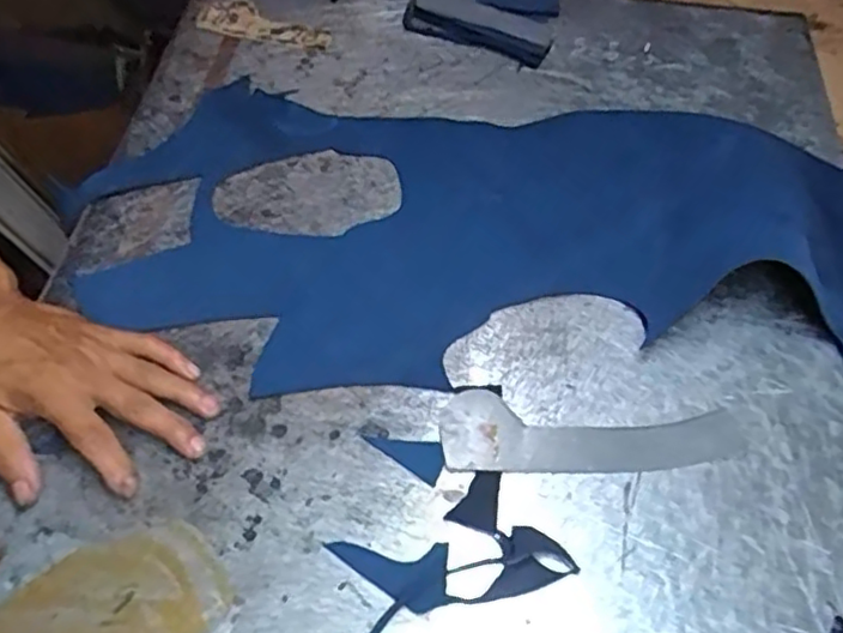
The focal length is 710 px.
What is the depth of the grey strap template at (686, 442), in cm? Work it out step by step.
Endpoints: (439, 429), (745, 441)
Real size ≈ 20.9 cm
Size in the image = sqrt((745 - 439)^2 + (441 - 429)^2) = 306 px
Depth = focal length * real size / size in the image = 710 * 20.9 / 306 = 48.5 cm
